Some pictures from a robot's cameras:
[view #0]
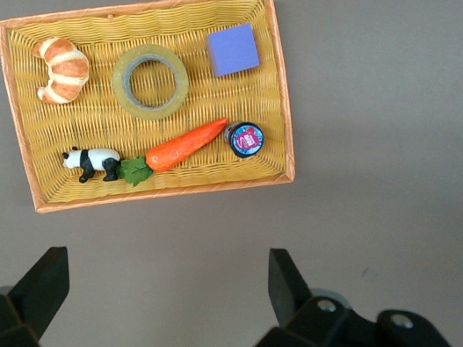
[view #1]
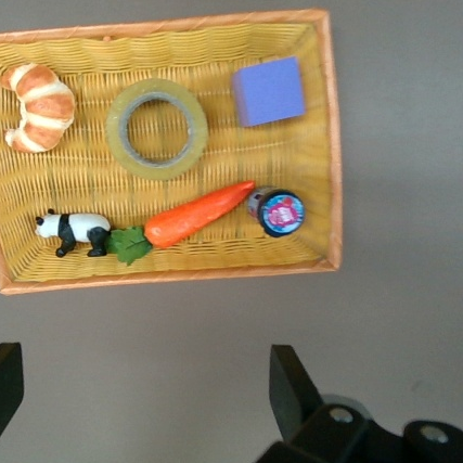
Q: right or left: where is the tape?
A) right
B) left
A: B)
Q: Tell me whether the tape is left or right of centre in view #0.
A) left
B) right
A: A)
